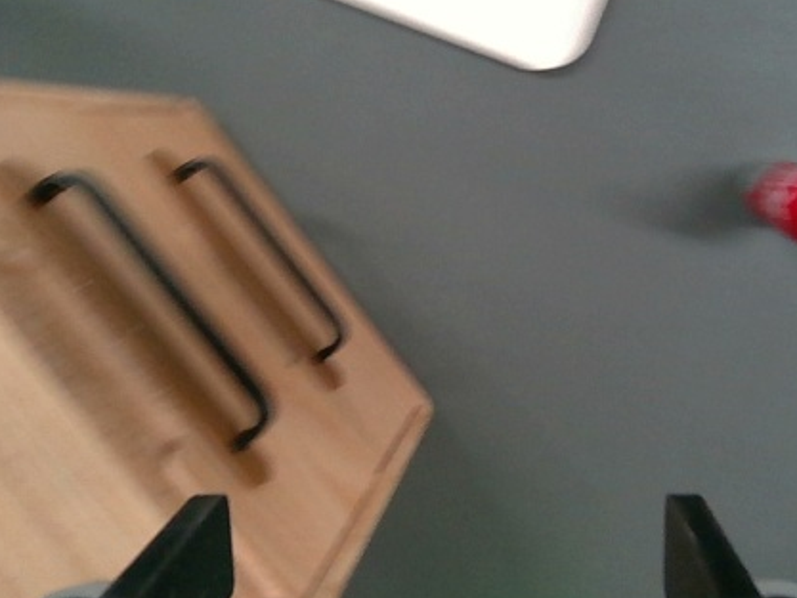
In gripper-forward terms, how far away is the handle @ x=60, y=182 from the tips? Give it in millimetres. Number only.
237
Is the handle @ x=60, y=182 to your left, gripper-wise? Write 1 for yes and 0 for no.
1
